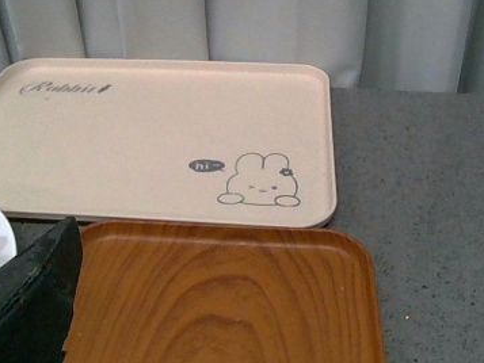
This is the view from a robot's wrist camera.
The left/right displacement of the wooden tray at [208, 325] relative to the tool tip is 3.5 cm left.
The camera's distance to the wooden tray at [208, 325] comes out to 34.9 cm.
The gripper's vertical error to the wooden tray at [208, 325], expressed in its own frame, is 22.6 cm down.
